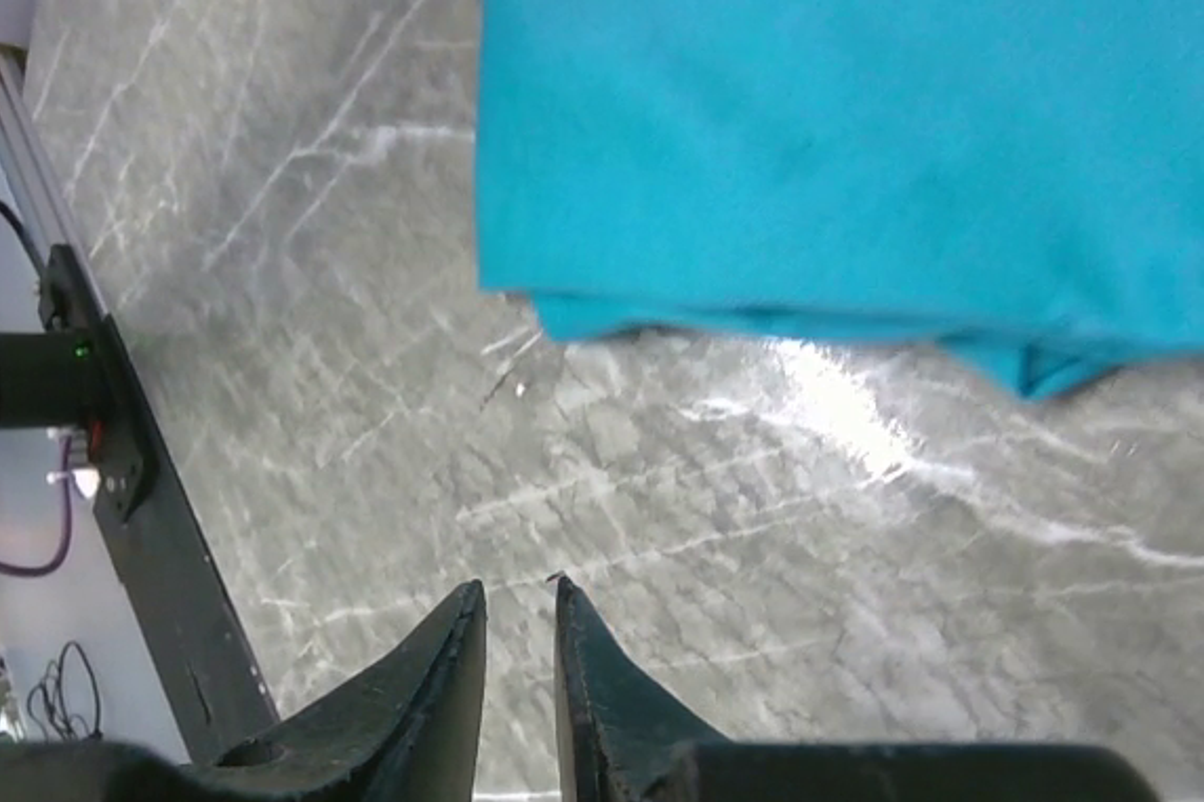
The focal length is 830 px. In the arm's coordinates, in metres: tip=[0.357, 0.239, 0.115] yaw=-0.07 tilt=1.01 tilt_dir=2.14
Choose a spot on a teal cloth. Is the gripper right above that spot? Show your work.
Teal cloth: at (967, 177)
Spot straight below the gripper: (787, 534)
Offset right in the image ~ 0.045 m
Offset up in the image ~ 0.082 m
Image right, in the arm's axes = (cos(yaw), sin(yaw)) = (cos(-0.07), sin(-0.07)) = (0.998, -0.070)
Image up, in the arm's axes = (-sin(yaw), cos(yaw)) = (0.070, 0.998)
Move = offset right * image right + offset up * image up = 0.045 * (0.998, -0.070) + 0.082 * (0.070, 0.998) = (0.051, 0.079) m
Target = tip + move = (0.357, 0.239) + (0.051, 0.079) = (0.408, 0.318) m
Length of the move = sqrt(0.051**2 + 0.079**2) = 0.094 m
Lined up (within 0.02 m)? 0.094 >= 0.02, so no
